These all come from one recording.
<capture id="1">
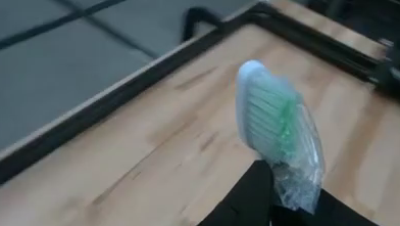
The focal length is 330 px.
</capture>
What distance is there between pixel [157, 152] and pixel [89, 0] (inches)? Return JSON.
{"value_in": 84.5}
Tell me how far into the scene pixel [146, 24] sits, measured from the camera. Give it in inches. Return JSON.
{"value_in": 88.0}
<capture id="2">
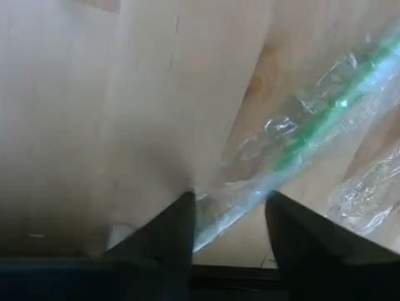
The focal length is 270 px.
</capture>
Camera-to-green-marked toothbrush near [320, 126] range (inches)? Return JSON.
{"value_in": 4.2}
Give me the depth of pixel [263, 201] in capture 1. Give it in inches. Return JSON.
{"value_in": 2.9}
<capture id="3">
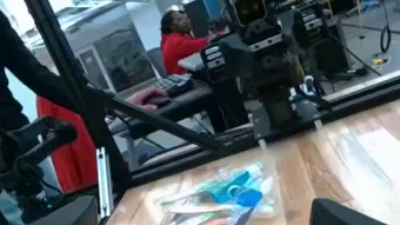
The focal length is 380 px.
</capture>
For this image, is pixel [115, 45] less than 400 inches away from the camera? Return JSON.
{"value": true}
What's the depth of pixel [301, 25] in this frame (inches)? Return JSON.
{"value_in": 22.3}
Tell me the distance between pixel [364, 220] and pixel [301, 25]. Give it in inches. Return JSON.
{"value_in": 20.1}
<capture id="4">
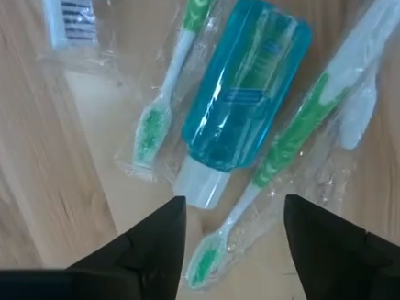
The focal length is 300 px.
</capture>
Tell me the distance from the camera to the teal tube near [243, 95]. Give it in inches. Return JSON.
{"value_in": 5.1}
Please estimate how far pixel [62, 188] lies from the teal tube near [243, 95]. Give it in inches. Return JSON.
{"value_in": 4.0}
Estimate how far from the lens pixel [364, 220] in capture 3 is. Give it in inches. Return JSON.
{"value_in": 3.5}
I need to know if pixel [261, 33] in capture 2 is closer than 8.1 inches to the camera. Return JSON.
{"value": true}
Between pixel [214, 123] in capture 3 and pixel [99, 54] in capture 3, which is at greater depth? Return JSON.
{"value": "pixel [99, 54] in capture 3"}
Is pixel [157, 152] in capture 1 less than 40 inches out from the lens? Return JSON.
{"value": true}
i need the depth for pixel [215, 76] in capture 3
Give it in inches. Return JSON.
{"value_in": 24.0}
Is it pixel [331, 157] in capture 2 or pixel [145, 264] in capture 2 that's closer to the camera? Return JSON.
{"value": "pixel [145, 264] in capture 2"}
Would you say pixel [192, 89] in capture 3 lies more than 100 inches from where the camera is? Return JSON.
{"value": false}
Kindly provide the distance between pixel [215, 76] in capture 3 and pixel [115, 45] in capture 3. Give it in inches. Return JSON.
{"value_in": 193.6}
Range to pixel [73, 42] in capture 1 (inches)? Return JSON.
{"value_in": 79.1}
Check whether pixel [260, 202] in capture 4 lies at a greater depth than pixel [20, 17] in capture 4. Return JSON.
{"value": true}
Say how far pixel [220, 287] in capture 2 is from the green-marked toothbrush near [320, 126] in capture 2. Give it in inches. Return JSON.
{"value_in": 3.6}
